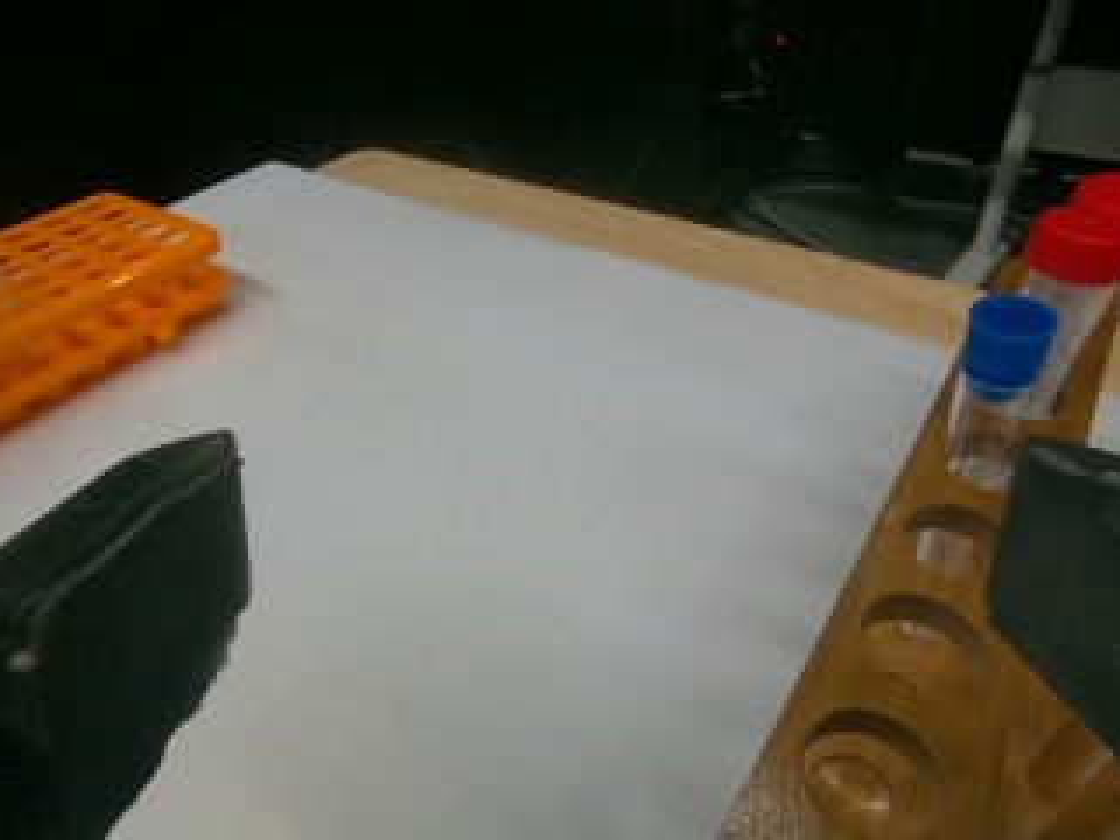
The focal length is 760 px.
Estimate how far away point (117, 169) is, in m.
1.049
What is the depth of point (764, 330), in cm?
38.0
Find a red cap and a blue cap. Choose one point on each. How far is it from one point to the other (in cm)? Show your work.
Red cap: pixel (1083, 243), depth ≈ 16.7 cm
Blue cap: pixel (1016, 323), depth ≈ 15.7 cm
Offset across the image ≈ 2.9 cm
Depth offset = 16.7 − 15.7 = 1.0 cm
Distance = √(offset across the image² + depth offset²) = √(2.9² + 1.0²) = 3.1 cm
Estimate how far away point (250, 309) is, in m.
0.438
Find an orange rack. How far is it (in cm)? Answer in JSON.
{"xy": [110, 278], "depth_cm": 38.3}
